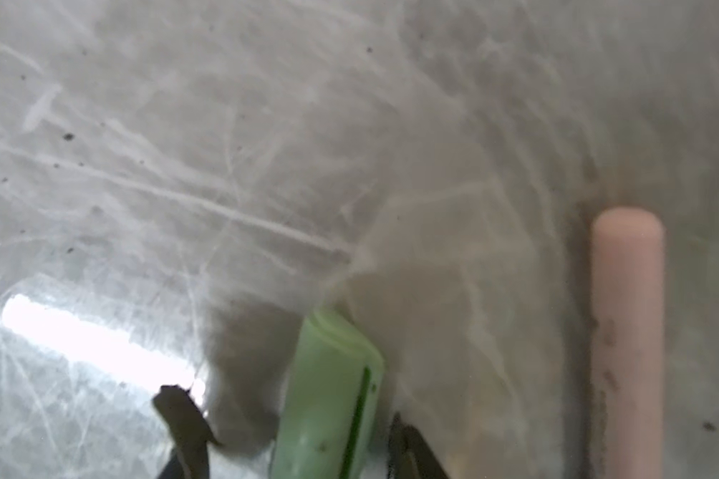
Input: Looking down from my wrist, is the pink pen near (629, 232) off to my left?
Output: Nope.
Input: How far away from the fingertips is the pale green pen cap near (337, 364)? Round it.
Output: 0.02 m.
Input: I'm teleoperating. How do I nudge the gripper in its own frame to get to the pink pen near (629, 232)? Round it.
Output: Right 0.06 m; up 0.04 m; forward 0.01 m.
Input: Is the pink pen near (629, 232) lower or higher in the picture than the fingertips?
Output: Higher.
